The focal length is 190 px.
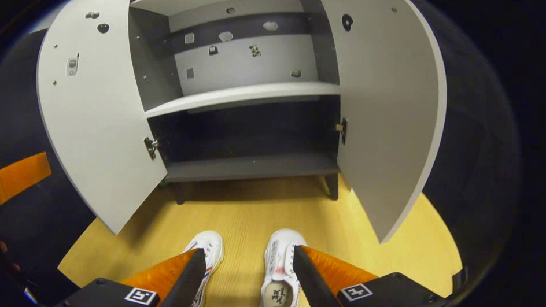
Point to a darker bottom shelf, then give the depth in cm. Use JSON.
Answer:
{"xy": [250, 166], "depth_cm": 46.6}

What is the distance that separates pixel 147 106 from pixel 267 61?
16.59 inches

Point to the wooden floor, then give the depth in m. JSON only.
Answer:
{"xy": [244, 210], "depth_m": 0.484}

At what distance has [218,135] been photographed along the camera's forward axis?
700mm

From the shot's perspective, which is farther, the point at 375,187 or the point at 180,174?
the point at 180,174

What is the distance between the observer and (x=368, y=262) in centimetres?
29.7

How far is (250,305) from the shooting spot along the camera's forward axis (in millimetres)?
229

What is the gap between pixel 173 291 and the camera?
0.207ft

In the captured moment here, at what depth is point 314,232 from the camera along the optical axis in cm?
40.0

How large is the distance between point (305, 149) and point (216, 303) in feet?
1.632

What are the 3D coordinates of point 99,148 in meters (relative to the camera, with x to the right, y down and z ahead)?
(-0.306, -0.019, 0.223)

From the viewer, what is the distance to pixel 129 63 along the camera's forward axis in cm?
29.0

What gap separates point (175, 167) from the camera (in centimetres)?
48.9

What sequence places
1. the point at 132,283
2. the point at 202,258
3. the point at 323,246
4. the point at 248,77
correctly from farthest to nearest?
the point at 248,77 > the point at 323,246 > the point at 202,258 > the point at 132,283

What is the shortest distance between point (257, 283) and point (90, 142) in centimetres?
43.8

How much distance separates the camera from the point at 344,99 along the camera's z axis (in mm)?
350

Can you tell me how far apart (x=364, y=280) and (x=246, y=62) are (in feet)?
2.232

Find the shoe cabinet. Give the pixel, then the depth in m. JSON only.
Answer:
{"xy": [244, 94], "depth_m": 0.363}

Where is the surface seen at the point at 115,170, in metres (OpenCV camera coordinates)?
(-0.302, 0.030, 0.262)

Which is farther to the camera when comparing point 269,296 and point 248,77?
point 248,77
